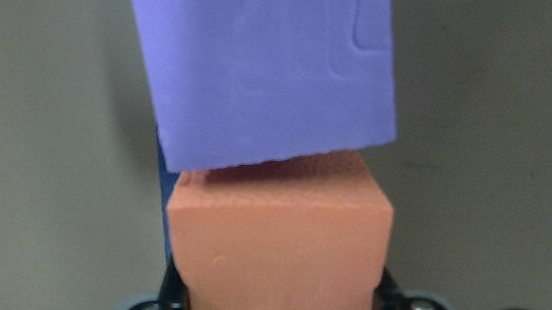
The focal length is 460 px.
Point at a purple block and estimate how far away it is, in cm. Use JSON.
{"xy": [263, 17], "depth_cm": 10.0}
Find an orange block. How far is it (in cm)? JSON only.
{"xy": [279, 242], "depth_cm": 11.7}
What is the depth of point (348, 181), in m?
0.12
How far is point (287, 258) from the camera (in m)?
0.12
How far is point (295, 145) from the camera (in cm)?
10.8
